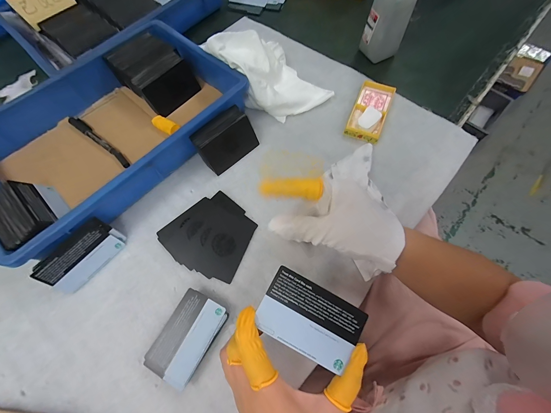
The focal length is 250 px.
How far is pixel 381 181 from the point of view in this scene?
35.8cm

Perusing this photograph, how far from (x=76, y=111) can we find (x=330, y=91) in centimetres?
43.0

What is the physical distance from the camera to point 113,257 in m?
0.333

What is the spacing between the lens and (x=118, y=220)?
0.354 metres

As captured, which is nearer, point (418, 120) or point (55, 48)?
point (418, 120)

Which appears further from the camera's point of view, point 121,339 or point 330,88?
point 330,88

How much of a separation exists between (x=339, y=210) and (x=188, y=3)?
1.673 ft

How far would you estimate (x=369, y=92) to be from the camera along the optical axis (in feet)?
1.367

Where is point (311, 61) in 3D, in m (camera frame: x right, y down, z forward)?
(0.068, -0.273, 0.465)

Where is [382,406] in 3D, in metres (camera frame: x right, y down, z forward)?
(0.117, 0.220, 0.271)

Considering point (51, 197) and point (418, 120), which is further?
point (418, 120)

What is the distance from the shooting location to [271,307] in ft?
0.664

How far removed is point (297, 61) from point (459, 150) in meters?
0.321

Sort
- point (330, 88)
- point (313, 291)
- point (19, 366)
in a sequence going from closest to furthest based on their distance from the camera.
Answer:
point (313, 291) → point (19, 366) → point (330, 88)

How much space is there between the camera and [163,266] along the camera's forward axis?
32.7 centimetres

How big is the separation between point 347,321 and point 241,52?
387 millimetres

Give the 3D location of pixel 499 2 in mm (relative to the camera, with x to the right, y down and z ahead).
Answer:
(482, -439, 533)

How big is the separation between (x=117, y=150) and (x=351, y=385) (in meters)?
0.427

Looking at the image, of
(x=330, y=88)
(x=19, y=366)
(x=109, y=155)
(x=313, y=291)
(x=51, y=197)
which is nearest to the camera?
(x=313, y=291)

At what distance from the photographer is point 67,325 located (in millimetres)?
303

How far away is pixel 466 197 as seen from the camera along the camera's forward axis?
1.132 meters

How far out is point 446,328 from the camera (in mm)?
380

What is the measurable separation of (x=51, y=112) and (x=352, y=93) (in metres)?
0.490
